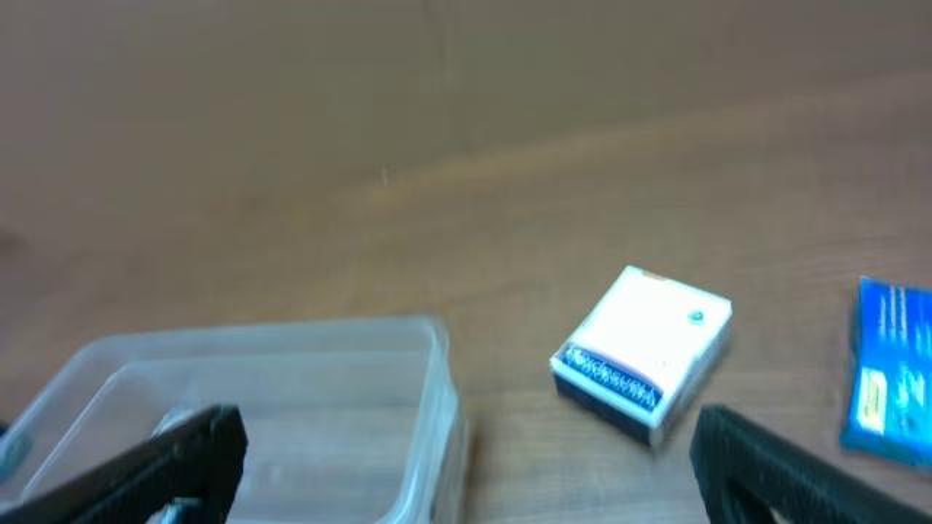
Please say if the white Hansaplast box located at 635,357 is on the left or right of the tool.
For alignment with the white Hansaplast box located at 635,357, the direction of travel is right.
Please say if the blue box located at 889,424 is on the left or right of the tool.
For alignment with the blue box located at 889,424, the direction of travel is right.
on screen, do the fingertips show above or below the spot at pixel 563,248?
The fingertips appear below the spot at pixel 563,248 in the image.
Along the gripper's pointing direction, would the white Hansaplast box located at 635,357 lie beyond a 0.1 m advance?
Yes
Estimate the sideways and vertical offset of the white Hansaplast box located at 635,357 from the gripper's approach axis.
To center the white Hansaplast box located at 635,357 on the tool axis, the gripper moves 4.5 in to the right and 4.6 in down.
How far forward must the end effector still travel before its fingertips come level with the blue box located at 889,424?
Looking down the gripper's axis, the fingertips are behind the blue box located at 889,424 by 4.8 in.
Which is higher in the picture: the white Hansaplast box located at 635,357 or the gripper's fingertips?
In the picture, the white Hansaplast box located at 635,357 appears higher than the gripper's fingertips.
